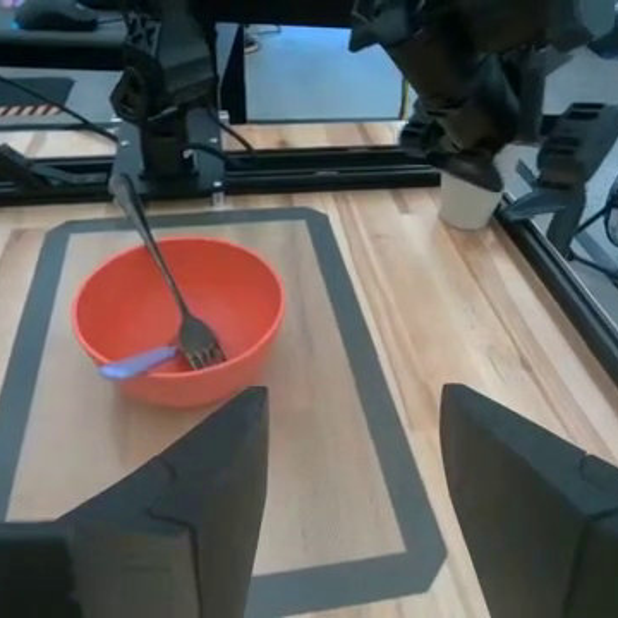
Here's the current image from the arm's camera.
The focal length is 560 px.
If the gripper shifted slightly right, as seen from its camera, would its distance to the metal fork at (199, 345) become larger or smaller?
Larger

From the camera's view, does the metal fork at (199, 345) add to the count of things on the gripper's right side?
No

